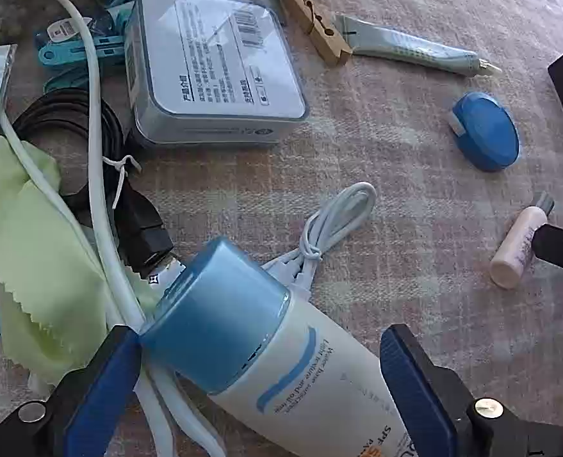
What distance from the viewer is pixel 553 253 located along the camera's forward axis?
167 mm

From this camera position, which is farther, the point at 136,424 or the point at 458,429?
the point at 136,424

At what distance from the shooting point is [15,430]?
0.193 ft

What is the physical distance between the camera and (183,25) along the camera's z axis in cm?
13.7

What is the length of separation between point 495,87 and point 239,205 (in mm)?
204

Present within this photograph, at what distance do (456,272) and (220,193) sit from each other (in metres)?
0.123

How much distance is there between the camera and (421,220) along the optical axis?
18.6cm

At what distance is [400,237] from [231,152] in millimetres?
87

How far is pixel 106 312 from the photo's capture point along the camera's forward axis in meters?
0.110

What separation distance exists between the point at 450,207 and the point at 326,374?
0.396ft

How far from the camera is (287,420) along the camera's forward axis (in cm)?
11.1

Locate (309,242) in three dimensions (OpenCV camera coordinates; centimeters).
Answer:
(1.1, 0.5, 15.5)

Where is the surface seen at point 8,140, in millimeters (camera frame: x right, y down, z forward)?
(-107, -35, 125)

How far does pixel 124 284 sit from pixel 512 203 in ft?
0.702

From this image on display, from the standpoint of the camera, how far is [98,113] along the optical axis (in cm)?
13.3

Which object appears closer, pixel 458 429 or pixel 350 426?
pixel 458 429

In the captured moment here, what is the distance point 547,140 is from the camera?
24.0 centimetres

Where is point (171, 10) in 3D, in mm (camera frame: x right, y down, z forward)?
(-43, -87, 136)

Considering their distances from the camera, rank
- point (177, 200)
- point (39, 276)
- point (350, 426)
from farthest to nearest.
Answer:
point (177, 200) → point (350, 426) → point (39, 276)

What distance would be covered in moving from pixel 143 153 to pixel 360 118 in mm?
106

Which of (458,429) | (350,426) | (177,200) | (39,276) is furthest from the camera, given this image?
(177,200)

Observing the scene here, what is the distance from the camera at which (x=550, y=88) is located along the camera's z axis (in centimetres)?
26.3

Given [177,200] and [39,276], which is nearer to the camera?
[39,276]
